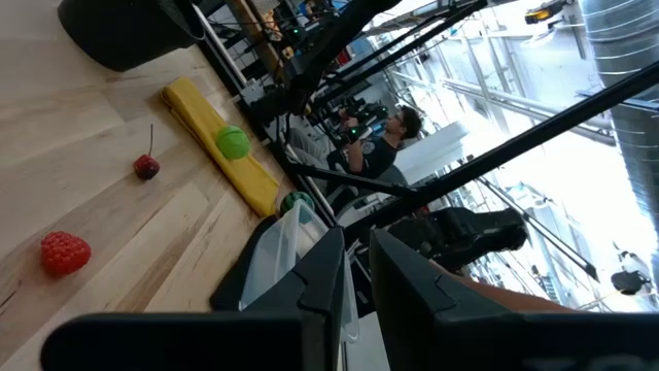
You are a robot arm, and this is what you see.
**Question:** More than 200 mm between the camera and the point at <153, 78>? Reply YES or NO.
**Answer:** YES.

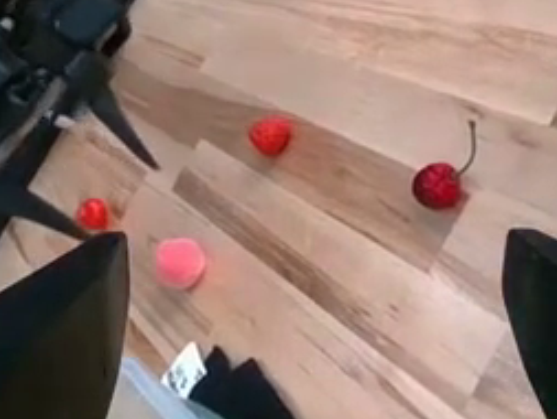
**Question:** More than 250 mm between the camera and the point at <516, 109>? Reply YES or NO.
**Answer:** YES.

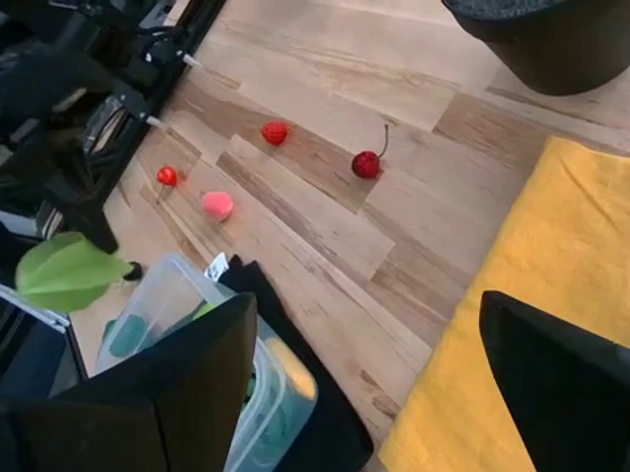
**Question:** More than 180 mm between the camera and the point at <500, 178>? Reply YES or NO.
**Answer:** YES.

